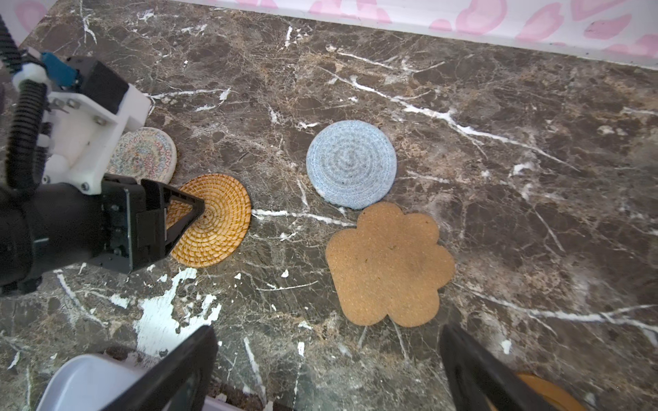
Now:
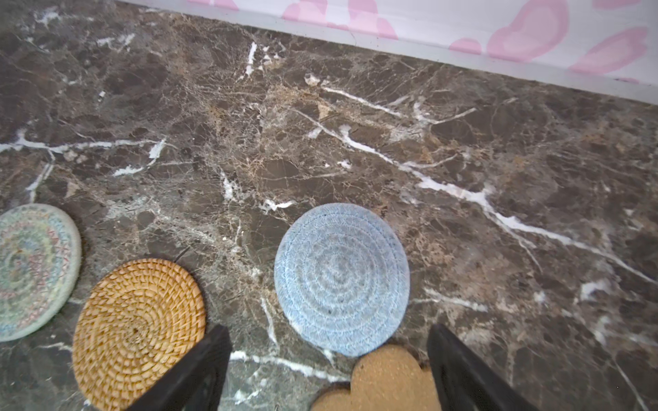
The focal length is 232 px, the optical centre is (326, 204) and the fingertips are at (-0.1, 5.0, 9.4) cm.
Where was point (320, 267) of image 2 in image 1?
[336, 158]
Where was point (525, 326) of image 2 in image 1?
[475, 191]
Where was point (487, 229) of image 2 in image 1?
[450, 135]
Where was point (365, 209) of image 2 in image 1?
[367, 123]
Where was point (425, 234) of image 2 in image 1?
[408, 139]
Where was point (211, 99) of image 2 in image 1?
[261, 62]
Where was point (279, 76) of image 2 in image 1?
[307, 46]
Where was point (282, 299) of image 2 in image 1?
[312, 176]
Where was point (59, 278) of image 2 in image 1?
[163, 169]
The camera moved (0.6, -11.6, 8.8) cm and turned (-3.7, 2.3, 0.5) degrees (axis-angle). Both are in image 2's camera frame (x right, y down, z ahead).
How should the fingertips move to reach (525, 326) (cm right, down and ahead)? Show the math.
In image 1: (475, 191)
Lens distortion: small
Without the rotation = (475, 191) rotated by (3.7, -2.3, -0.5) degrees = (463, 175)
Disparity in y = 175 - 326 = -151 px
Pixels from centre = 175 - 204 = -29 px
Depth = (focal length * move down - pixels from centre * move ahead) / disparity = (232 * (-11.6) - (-29) * 8.8) / (-151) = (-2691.2 - (-255.2)) / (-151) = -2436 / (-151) = 16.1 cm
Right of the camera ~ 13.9 cm
Down from the camera ~ 8.0 cm
From the fingertips = (right, down, depth) - fingertips = (13.9, 8.0, 16.1) - (-0.1, 5.0, 9.4) = (14.0, 3.0, 6.7) cm
Would the fingertips close on that exact spot? no
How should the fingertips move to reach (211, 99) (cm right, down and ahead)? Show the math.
In image 1: (261, 62)
Lens distortion: small, but non-square pixels can throw off triangulation
Estimated depth ~ 23.5 cm
Right of the camera ~ -11.7 cm
Down from the camera ~ -10.1 cm
From the fingertips = (right, down, depth) - fingertips = (-11.7, -10.1, 23.5) - (-0.1, 5.0, 9.4) = (-11.6, -15.1, 14.1) cm
Would the fingertips close on that exact spot? no
